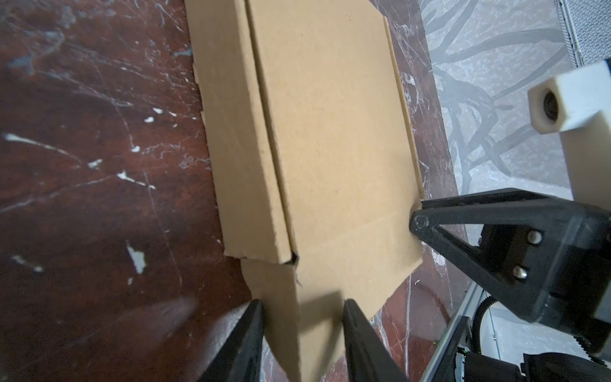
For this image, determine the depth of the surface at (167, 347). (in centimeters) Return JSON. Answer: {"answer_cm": 9.0}
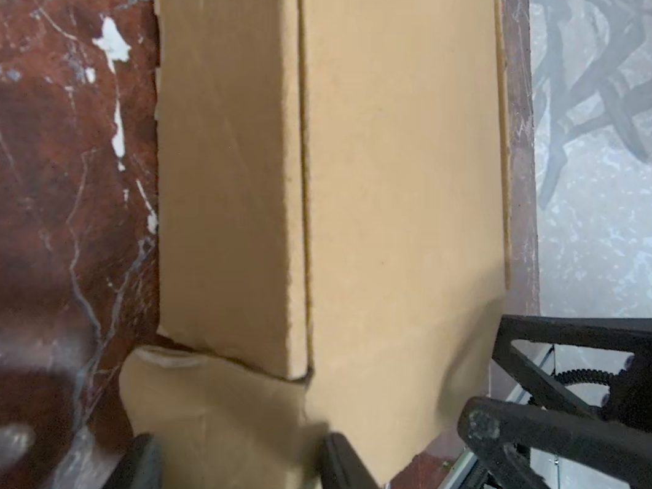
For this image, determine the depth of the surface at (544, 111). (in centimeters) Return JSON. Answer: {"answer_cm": 56.3}
